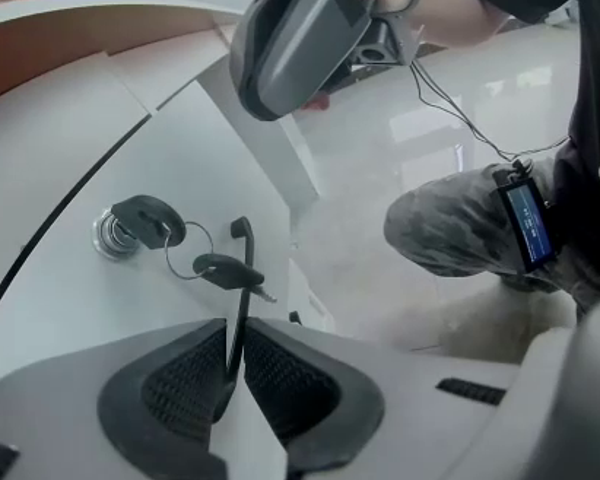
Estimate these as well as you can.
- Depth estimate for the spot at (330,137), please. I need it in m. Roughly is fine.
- approximately 1.18 meters
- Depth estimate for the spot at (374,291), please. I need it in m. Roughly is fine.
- approximately 0.64 meters
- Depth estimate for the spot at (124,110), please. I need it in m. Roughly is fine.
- approximately 0.14 meters
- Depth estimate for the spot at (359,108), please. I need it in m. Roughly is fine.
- approximately 1.26 meters
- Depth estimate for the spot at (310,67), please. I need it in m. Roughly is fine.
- approximately 0.08 meters
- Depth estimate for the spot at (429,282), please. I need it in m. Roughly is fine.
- approximately 0.60 meters
